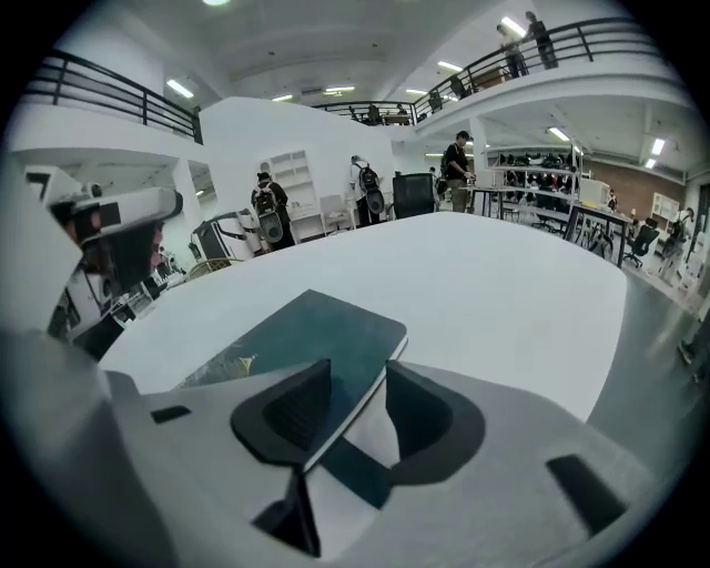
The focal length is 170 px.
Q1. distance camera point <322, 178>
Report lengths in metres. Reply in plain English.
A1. The distance between the lens and point <322, 178> is 3.15 metres.

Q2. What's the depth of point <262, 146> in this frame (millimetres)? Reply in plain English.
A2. The distance from the camera to point <262, 146> is 2551 millimetres.

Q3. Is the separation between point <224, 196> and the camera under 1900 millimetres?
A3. no

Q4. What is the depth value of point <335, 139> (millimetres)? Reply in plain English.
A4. Point <335, 139> appears at a camera distance of 2877 millimetres.

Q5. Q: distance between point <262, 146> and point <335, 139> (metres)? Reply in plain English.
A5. The 3D distance between point <262, 146> and point <335, 139> comes to 1.50 metres.

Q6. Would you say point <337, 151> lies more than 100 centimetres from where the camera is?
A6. yes

